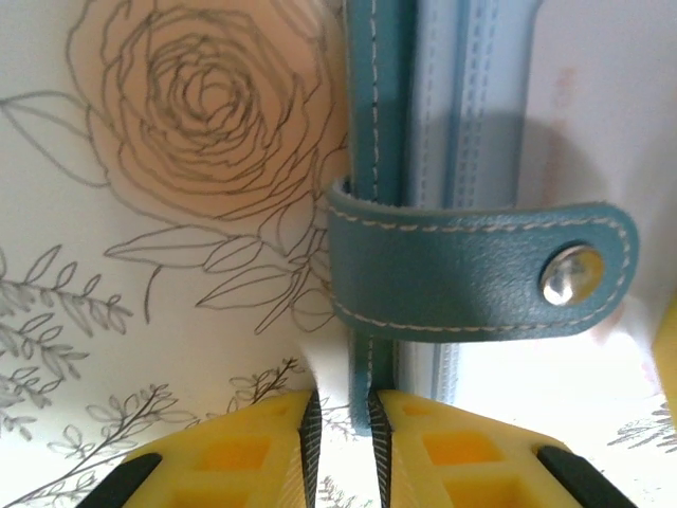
> Next: the point at (471, 29) or the point at (361, 378), which is closer to the camera?
Options: the point at (361, 378) | the point at (471, 29)
the point at (471, 29)
> Next: the point at (115, 403) or the point at (451, 34), which is closer to the camera?
Options: the point at (115, 403) | the point at (451, 34)
the point at (451, 34)
> Please tell me the depth of the point at (647, 145) as seen from the camera.
Options: 0.161 metres | 0.081 metres
0.081 metres
